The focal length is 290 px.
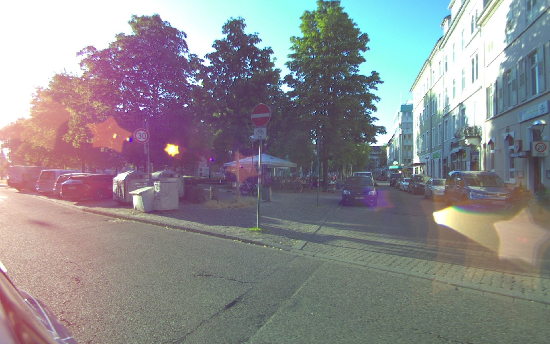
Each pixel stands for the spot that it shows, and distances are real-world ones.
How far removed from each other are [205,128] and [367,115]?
1263cm

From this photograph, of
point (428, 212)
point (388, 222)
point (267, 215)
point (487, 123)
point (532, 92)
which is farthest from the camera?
point (487, 123)

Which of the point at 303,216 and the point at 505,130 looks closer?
the point at 303,216

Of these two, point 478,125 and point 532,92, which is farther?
point 478,125

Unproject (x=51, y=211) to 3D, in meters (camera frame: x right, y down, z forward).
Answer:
(-9.29, 1.69, 12.11)

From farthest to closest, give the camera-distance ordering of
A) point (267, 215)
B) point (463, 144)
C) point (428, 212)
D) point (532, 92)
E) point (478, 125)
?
point (463, 144), point (478, 125), point (532, 92), point (428, 212), point (267, 215)

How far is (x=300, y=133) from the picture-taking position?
19891mm

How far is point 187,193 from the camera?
15.2 m

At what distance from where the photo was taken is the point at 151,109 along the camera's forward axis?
14.8m

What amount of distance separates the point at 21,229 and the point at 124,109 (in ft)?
33.1

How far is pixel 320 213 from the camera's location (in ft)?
36.2

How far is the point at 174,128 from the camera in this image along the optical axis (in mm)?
15786

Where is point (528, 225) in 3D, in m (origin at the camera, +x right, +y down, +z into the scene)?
(7.63, 1.57, 8.48)

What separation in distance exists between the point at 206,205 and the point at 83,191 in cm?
847

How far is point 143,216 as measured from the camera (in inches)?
390

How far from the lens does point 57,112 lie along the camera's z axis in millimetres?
25697

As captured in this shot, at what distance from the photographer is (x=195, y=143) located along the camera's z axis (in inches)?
666

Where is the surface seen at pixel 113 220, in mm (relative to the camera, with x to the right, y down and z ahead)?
(-5404, 1650, 9811)

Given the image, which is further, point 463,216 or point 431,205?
point 431,205

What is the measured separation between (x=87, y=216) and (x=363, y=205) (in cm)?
1213

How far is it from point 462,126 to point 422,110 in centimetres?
1863

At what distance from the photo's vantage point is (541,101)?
14.8 meters

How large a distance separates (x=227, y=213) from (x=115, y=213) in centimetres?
430
